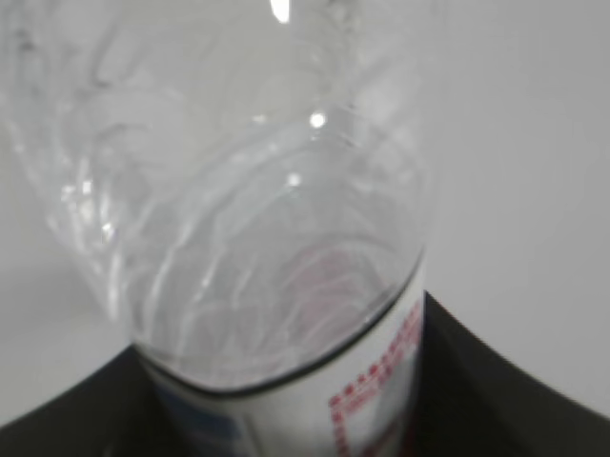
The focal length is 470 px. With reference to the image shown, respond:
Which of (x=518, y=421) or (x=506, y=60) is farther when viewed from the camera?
(x=506, y=60)

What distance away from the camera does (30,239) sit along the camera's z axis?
0.21 meters

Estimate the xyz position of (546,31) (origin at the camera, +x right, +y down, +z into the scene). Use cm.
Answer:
(16.8, -12.6, 33.1)

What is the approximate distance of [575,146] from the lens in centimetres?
30.8

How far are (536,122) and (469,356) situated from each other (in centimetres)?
28.1

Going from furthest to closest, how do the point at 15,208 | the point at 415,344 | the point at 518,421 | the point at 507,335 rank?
the point at 507,335 → the point at 15,208 → the point at 415,344 → the point at 518,421

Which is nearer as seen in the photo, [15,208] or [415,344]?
[415,344]

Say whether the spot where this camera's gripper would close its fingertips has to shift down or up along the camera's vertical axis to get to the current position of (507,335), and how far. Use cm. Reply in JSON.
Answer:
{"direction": "down", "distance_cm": 5.2}

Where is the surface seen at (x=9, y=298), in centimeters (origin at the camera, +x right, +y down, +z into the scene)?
(-12.7, 3.7, 20.1)

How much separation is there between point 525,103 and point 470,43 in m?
0.06

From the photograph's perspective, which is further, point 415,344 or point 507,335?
point 507,335

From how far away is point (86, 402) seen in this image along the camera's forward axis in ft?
0.23

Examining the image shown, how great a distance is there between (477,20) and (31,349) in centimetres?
35.1

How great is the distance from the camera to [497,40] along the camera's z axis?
0.34 meters

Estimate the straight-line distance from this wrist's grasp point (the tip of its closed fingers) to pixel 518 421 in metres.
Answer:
0.07

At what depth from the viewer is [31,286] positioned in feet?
0.69

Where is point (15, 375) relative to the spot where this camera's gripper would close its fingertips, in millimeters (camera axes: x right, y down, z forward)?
(-128, 47, 88)

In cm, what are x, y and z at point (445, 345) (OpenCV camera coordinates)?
(2.5, 2.5, 8.6)

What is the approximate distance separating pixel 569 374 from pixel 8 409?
0.974 feet

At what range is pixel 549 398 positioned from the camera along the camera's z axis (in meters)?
0.07

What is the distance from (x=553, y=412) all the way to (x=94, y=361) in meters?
0.23

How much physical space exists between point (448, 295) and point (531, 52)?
7.12 inches

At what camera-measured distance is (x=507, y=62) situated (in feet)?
1.10

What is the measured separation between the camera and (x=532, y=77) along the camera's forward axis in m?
0.33

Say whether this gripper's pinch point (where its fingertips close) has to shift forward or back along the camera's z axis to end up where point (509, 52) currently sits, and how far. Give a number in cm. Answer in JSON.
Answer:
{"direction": "forward", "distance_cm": 21.6}

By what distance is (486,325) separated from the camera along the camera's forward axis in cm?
29.8

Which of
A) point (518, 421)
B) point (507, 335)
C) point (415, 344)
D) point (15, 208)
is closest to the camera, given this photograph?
point (518, 421)
